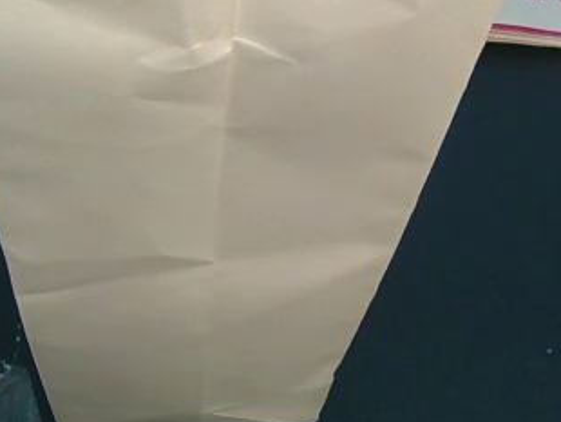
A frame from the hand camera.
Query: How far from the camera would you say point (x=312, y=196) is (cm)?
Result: Approx. 19.1 centimeters.
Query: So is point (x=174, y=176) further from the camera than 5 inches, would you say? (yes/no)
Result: Yes.
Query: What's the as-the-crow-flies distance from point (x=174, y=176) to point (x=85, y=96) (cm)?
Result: Approx. 3.3 centimeters.
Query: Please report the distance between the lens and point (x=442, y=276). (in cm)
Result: Approx. 40.5 centimeters.
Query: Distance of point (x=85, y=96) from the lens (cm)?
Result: Approx. 15.4 centimeters.
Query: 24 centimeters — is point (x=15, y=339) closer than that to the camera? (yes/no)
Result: No.
